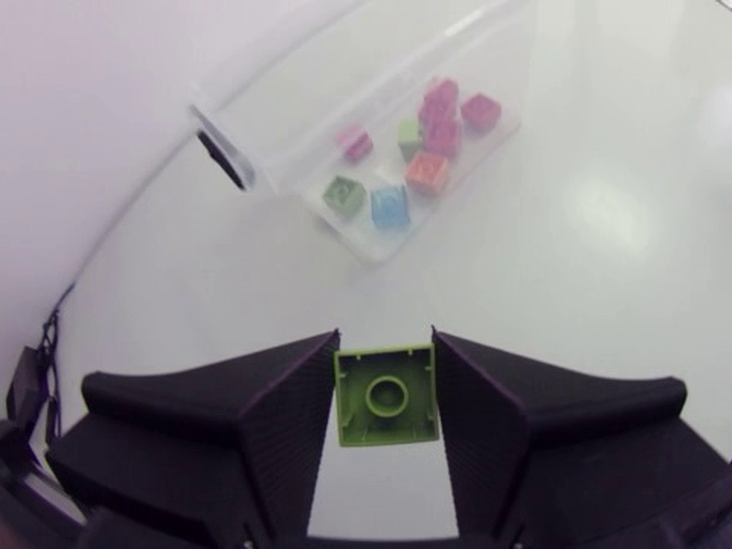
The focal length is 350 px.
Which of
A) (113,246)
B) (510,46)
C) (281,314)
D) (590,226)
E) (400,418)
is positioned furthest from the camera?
(113,246)

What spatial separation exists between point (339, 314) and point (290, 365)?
238 mm

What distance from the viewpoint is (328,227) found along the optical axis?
0.347 meters

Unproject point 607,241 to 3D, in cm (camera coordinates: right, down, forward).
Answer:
(20.9, -2.5, 24.7)

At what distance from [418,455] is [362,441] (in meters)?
0.170

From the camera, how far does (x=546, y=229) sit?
10.66 inches

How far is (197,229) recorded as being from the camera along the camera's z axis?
419mm

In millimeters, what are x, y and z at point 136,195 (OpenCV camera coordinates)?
(-426, -135, 525)

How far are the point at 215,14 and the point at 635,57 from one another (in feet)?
2.125

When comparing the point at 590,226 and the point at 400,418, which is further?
the point at 590,226

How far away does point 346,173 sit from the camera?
20.5cm

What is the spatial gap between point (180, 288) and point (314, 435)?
1.234 ft

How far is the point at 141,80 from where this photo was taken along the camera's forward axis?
0.401m

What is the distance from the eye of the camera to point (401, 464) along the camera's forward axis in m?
0.241

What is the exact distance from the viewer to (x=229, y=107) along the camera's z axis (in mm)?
258

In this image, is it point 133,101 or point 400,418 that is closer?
point 400,418

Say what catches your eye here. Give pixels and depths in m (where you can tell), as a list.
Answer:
- container [261,130]
- light green duplo brick [385,398]: 0.104 m

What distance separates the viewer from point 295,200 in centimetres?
37.7
